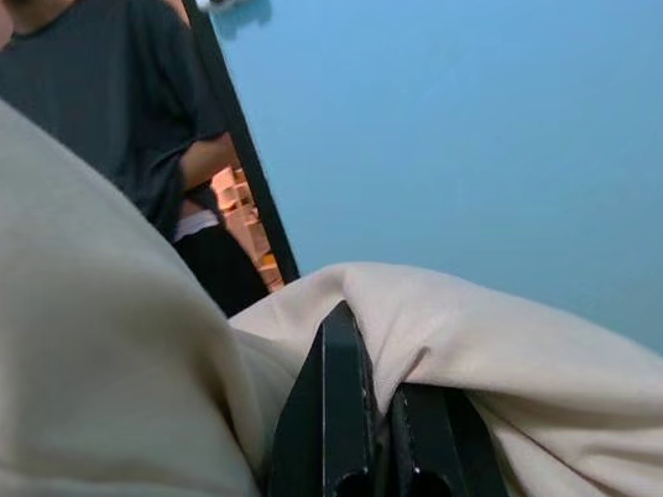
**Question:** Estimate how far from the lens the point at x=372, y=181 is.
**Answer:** 43.6 centimetres.

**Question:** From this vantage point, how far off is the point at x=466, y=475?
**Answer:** 6.9 centimetres.

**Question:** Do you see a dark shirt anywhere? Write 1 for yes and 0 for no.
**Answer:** 1

